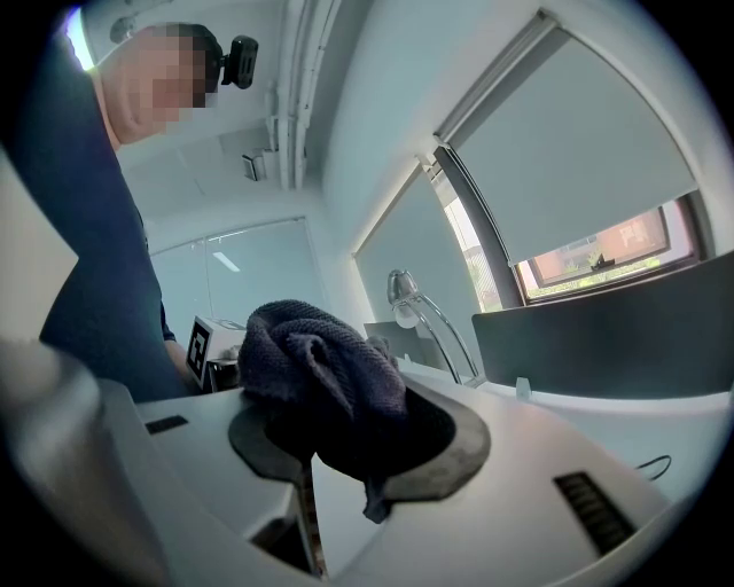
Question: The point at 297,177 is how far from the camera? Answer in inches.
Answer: 67.6 inches.

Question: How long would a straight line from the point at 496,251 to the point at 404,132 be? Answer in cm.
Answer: 65.1 centimetres.

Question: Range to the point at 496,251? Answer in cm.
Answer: 60.1 centimetres.

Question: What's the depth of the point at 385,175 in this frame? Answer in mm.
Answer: 850 millimetres.

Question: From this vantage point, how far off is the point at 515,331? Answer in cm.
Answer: 35.3 centimetres.

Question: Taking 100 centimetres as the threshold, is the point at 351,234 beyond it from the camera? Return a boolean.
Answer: True

